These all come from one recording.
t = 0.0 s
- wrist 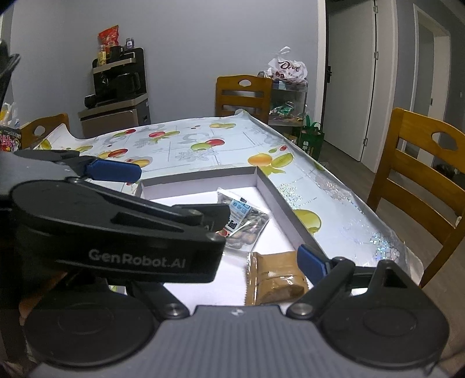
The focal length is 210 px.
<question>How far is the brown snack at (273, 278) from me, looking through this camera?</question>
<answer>Approx. 182mm</answer>
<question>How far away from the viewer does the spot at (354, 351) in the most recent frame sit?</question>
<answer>Approx. 35mm</answer>
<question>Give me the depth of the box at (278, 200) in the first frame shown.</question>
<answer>Approx. 285mm</answer>
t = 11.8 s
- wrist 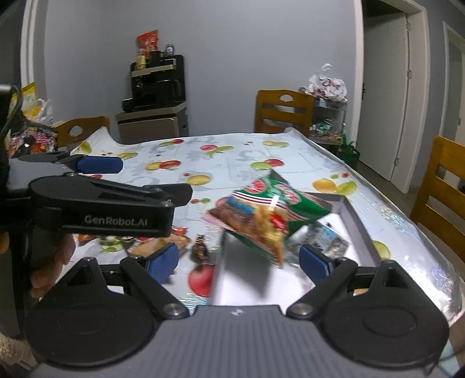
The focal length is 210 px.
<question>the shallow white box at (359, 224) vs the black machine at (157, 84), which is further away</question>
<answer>The black machine</answer>
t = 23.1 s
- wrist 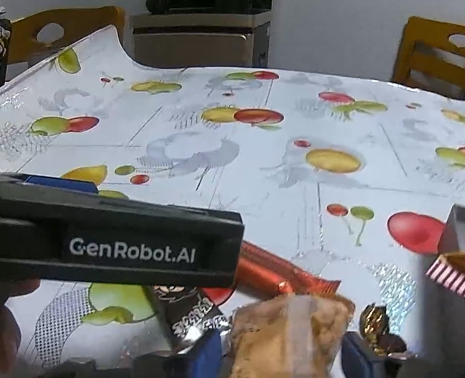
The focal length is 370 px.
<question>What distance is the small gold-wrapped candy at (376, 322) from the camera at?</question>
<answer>Approx. 179mm</answer>
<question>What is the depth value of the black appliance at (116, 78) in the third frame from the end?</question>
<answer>Approx. 1122mm</answer>
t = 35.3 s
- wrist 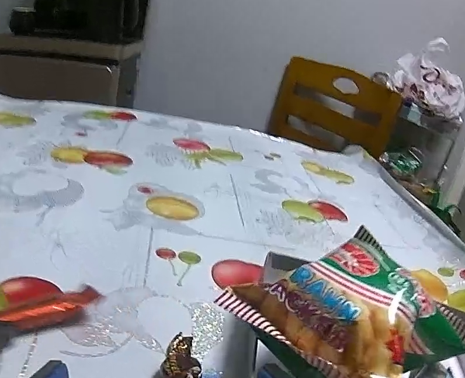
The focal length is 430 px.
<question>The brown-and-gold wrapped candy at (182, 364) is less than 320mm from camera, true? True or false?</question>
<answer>True</answer>
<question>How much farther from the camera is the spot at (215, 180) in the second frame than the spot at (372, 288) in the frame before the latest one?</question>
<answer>266mm</answer>
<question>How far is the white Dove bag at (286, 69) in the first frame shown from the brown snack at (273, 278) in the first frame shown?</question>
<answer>Approx. 1387mm</answer>
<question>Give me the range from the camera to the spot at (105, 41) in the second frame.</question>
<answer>Approx. 1147mm</answer>
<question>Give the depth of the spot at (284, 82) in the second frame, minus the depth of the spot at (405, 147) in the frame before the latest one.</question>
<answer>982mm</answer>
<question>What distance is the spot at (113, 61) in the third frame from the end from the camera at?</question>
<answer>Approx. 1241mm</answer>
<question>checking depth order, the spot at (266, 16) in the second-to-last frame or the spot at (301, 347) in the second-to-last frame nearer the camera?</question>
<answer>The spot at (301, 347) in the second-to-last frame</answer>
